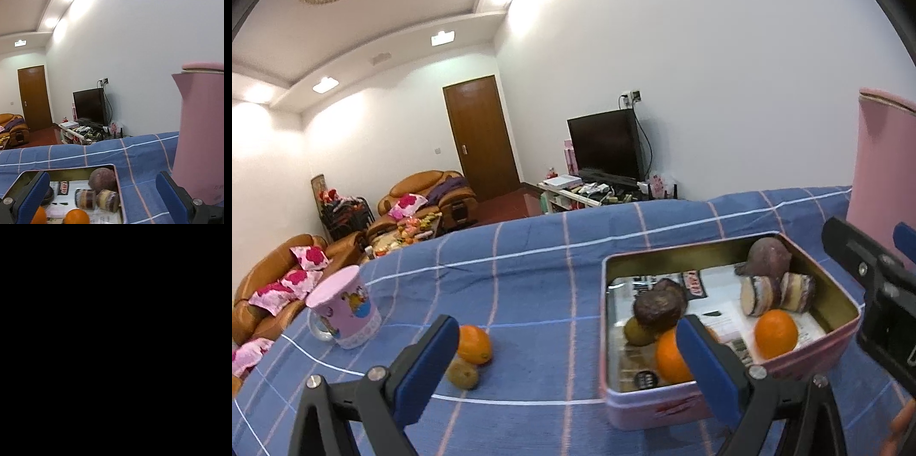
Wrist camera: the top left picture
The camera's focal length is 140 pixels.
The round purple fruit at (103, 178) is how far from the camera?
Around 21.1 centimeters

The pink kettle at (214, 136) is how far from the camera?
Around 13.7 centimeters

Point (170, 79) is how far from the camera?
Around 103.1 centimeters

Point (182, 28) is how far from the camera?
Around 81.8 centimeters

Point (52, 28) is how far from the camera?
Around 296.2 centimeters

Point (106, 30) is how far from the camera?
Around 150.2 centimeters

